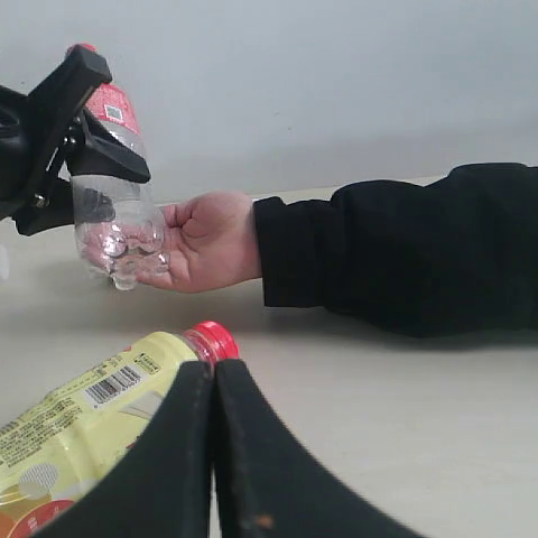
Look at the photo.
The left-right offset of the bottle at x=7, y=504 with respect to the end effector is 3.1 in to the left.
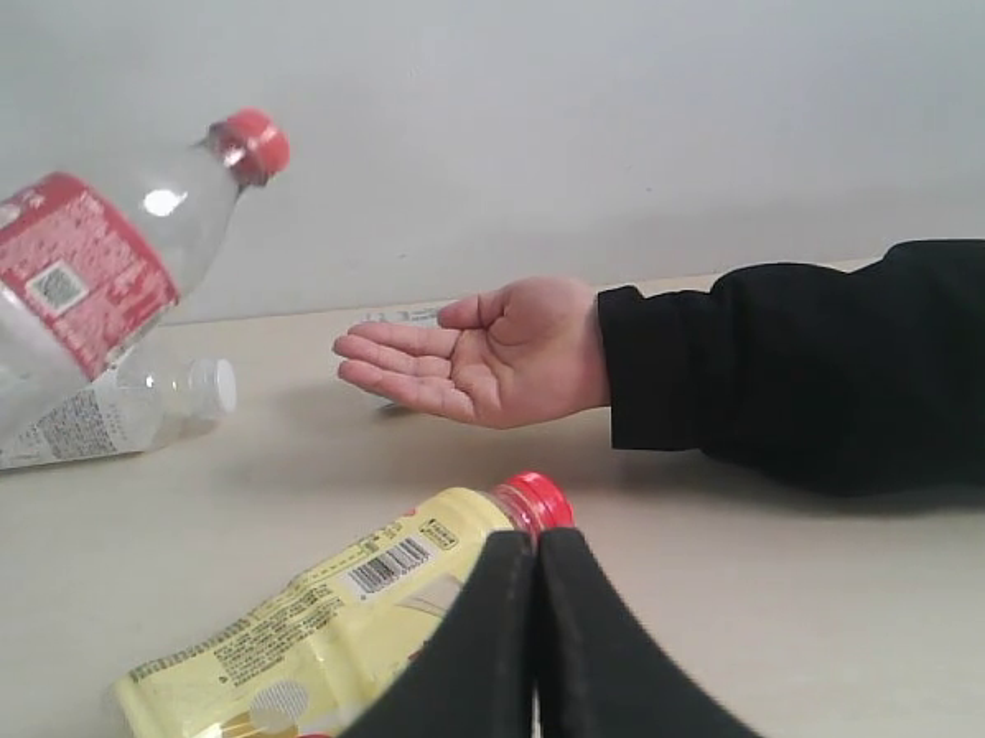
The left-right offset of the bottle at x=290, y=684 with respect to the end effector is 2.5 in to the left.
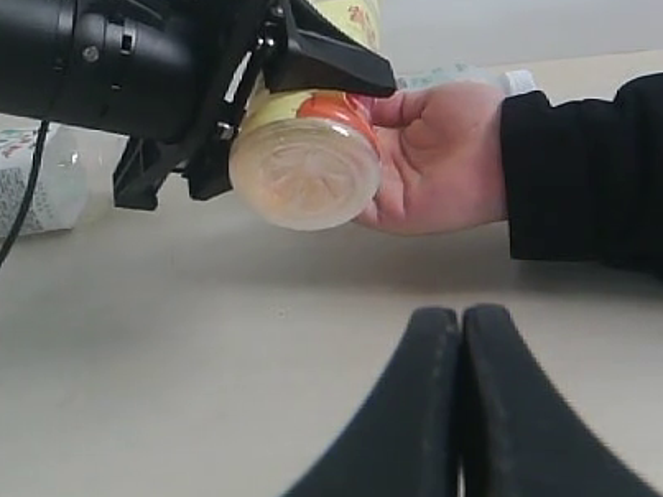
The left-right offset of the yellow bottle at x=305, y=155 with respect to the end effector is 2.2 in to the left.
